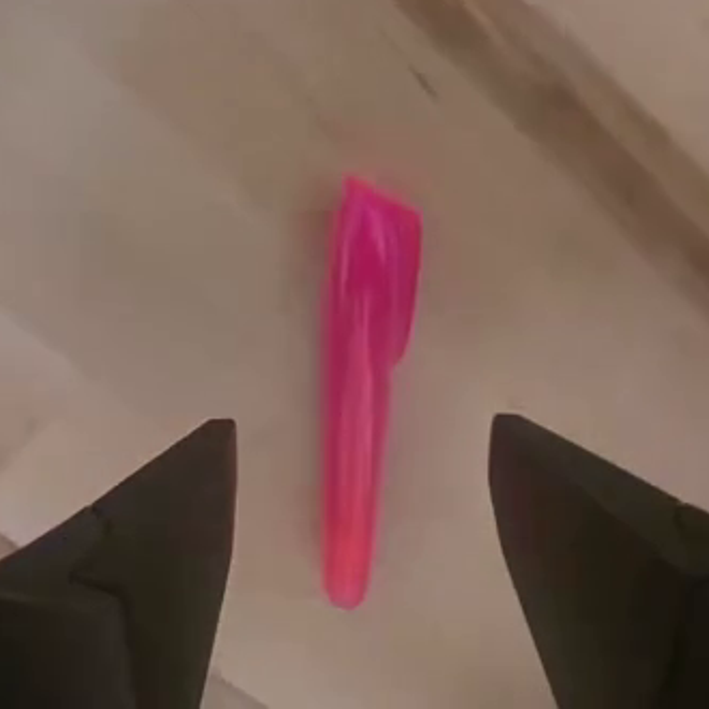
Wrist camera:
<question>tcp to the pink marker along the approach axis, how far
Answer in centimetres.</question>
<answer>1.7 centimeters</answer>
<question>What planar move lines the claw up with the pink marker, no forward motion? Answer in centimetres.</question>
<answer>0.2 centimeters to the right, 0.4 centimeters up</answer>
